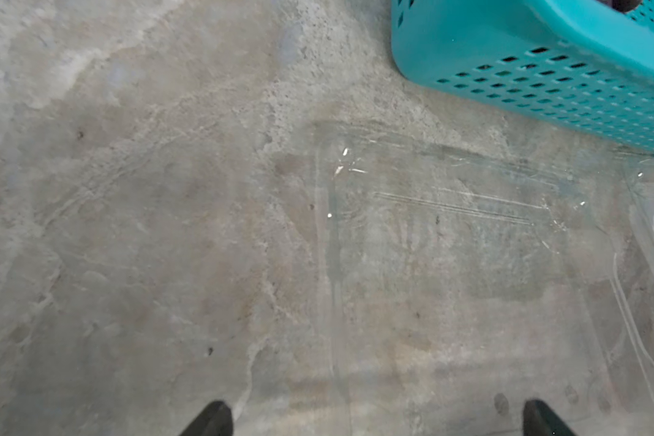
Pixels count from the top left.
Is the tool tip left of the lid at (468, 254)? (Y/N)
Y
Estimate how far from the lens the lid at (468, 254) is. Report lengths in mm.
~207 millimeters
